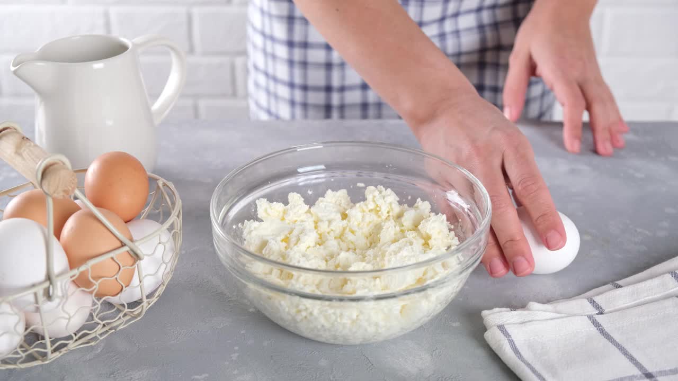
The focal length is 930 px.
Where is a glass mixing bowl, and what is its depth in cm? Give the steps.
Pixel: (397, 282)
Edge pixels: (214, 239), (487, 239)
Size in the image = 487 - 214 = 273 px
Real size: about 18.0 cm
Depth = focal length * real size / size in the image = 930 * 18.0 / 273 = 61.3 cm
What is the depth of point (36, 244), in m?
0.570
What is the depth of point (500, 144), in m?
0.758
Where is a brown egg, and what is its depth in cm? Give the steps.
Pixel: (96, 245)
Edge pixels: (78, 211), (116, 294)
Size in the image = sqrt((116 - 78)^2 + (294 - 211)^2) = 91 px
Real size: about 5.9 cm
Depth = focal length * real size / size in the image = 930 * 5.9 / 91 = 60.3 cm
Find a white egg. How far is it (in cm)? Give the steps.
Pixel: (150, 262)
Edge pixels: (134, 301), (159, 224)
Size in the image = sqrt((159 - 134)^2 + (301 - 224)^2) = 81 px
Real size: about 5.6 cm
Depth = focal length * real size / size in the image = 930 * 5.6 / 81 = 64.3 cm
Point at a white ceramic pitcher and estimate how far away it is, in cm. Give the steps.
Pixel: (97, 96)
Edge pixels: (12, 71), (174, 103)
Size in the image = sqrt((174 - 12)^2 + (103 - 71)^2) = 165 px
Real size: about 13.3 cm
Depth = focal length * real size / size in the image = 930 * 13.3 / 165 = 75.0 cm
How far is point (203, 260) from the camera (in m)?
0.724
